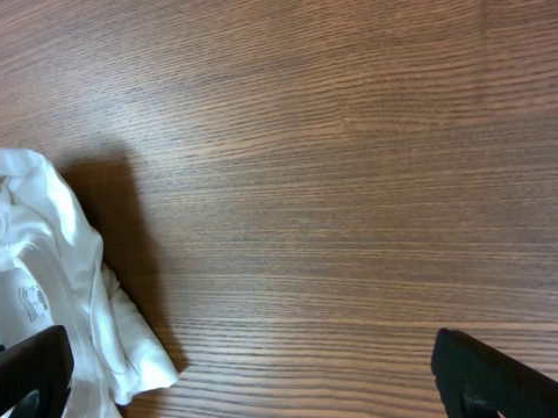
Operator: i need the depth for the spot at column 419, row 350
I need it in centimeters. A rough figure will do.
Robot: 25
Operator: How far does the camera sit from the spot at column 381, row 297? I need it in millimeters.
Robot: 246
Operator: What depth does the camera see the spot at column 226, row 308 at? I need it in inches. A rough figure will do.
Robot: 11
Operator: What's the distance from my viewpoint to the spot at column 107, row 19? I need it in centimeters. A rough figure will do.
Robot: 27
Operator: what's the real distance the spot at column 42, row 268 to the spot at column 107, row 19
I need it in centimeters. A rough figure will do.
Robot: 18
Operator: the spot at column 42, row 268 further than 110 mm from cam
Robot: yep
